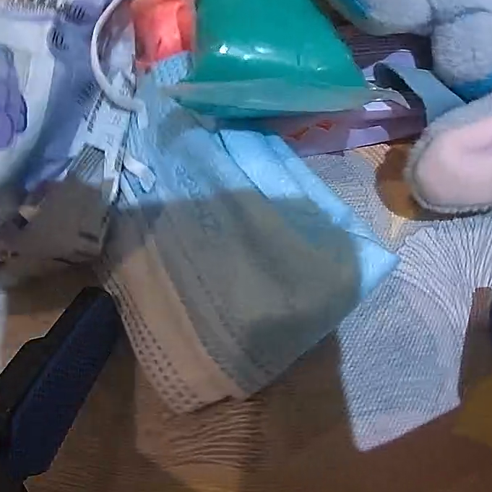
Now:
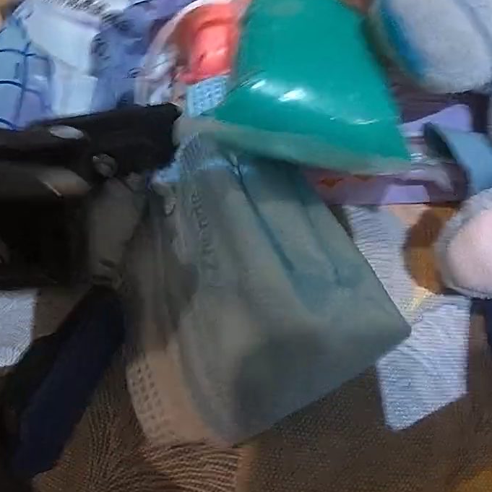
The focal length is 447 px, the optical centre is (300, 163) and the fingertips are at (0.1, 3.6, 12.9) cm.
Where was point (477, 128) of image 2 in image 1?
[422, 66]
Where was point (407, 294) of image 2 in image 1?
[385, 223]
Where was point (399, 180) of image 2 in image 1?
[360, 122]
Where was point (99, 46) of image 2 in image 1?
[56, 37]
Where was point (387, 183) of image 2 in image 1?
[349, 128]
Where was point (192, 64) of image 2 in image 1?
[151, 49]
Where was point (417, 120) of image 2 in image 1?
[368, 66]
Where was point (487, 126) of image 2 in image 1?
[431, 62]
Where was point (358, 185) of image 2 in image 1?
[323, 133]
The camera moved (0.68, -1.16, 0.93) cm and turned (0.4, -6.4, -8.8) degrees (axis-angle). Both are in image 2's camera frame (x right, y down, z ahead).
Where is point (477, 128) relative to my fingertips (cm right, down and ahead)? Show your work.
Same point in image 1: (422, 66)
Lens distortion: large, but it mostly cancels out here
Without the rotation = (422, 66) rotated by (-0.4, 6.4, 8.8) degrees = (491, 90)
Shift in y = 90 - 128 = -38 px
Pixels from centre = 90 - 163 = -73 px
Depth = (focal length * move down - pixels from centre * move ahead) / shift = (447 * (-1.16) - (-73) * 0.93) / (-38) = (-518.52 - (-67.89)) / (-38) = -450.63 / (-38) = 11.9 cm
Right of the camera ~ 5.0 cm
Down from the camera ~ -1.0 cm
From the fingertips = (right, down, depth) - fingertips = (5.0, -1.0, 11.9) - (0.1, 3.6, 12.9) = (4.9, -4.6, -1.0) cm
Is that point where the fingertips would close? no
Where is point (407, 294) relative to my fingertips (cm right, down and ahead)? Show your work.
Same point in image 1: (385, 223)
Lens distortion: too large to triangulate
Depth ~ 11.1 cm
Right of the camera ~ 2.8 cm
Down from the camera ~ 3.4 cm
From the fingertips = (right, down, depth) - fingertips = (2.8, 3.4, 11.1) - (0.1, 3.6, 12.9) = (2.7, -0.2, -1.8) cm
Is that point where the fingertips would close? maybe
